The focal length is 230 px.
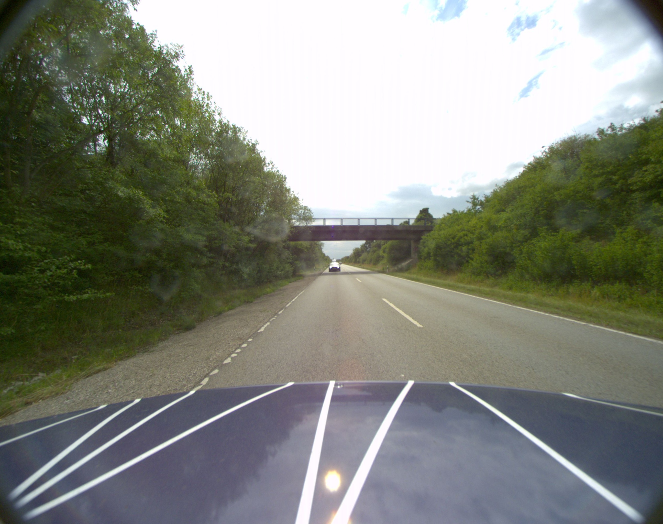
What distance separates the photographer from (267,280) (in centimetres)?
1864

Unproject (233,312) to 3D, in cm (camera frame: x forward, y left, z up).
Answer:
(922, 392, -190)

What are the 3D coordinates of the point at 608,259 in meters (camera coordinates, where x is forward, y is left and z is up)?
(8.62, -10.23, 0.18)

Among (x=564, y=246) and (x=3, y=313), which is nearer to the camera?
(x=3, y=313)

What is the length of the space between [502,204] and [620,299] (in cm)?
1621

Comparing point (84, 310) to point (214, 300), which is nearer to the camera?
point (84, 310)

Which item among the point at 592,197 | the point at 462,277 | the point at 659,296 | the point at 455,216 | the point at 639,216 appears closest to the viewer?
the point at 659,296

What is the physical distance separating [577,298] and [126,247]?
15.7m

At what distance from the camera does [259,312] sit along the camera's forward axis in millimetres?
8582

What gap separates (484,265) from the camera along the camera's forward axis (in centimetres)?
1560

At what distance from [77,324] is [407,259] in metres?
39.5

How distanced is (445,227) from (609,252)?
65.9 ft

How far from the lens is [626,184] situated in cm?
1095

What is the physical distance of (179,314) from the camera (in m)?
8.06

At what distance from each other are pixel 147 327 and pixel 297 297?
5653 millimetres

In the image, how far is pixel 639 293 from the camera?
7.58 metres

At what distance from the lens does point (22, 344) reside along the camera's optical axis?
4.34 meters

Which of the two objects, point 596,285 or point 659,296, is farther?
point 596,285

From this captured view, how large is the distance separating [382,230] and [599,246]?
78.4 ft

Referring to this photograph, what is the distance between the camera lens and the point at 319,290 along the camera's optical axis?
44.3 ft

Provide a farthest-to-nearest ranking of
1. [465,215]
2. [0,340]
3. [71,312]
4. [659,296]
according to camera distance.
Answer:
[465,215]
[659,296]
[71,312]
[0,340]

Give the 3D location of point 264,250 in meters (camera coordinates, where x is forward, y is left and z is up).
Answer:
(19.15, 5.62, 1.13)

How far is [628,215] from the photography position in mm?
10172
